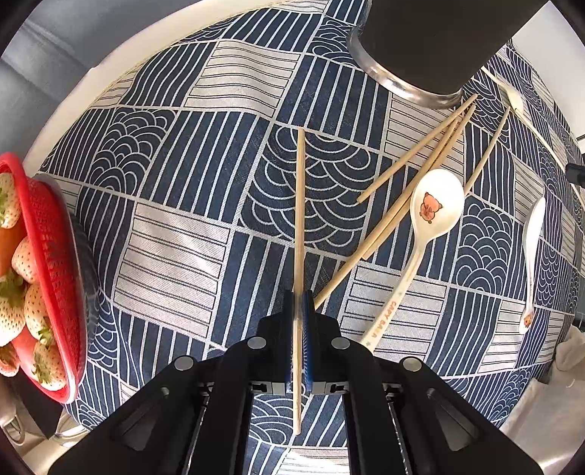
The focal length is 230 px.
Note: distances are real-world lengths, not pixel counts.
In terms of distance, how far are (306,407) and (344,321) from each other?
6.2 centimetres

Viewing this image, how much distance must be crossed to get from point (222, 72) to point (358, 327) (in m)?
0.19

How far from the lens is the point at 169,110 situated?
127 millimetres

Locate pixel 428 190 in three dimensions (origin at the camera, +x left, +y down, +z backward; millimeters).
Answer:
(-78, -27, -116)

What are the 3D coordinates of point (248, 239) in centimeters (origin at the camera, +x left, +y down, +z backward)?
(2.4, 0.1, -12.3)

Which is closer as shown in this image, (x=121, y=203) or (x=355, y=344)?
(x=355, y=344)

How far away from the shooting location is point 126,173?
123mm

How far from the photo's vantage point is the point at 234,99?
130 millimetres

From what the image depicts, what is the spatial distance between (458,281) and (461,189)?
62 mm

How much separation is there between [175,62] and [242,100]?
0.271ft

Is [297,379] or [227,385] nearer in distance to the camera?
[227,385]

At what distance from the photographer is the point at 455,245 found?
5.04 inches

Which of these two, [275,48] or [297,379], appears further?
[275,48]

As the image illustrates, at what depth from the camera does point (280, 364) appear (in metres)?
0.07

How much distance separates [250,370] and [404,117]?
171 millimetres

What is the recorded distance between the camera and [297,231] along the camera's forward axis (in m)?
0.12

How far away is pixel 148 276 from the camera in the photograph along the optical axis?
11.8 cm

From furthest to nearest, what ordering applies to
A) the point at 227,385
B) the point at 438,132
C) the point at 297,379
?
1. the point at 438,132
2. the point at 297,379
3. the point at 227,385

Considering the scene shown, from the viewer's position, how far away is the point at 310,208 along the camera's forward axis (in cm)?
12.6

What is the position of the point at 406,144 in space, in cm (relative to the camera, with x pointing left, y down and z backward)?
(-7.5, -6.2, -13.2)

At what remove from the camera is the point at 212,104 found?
12.9cm

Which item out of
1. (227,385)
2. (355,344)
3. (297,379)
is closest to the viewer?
(227,385)

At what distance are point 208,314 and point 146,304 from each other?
42 mm
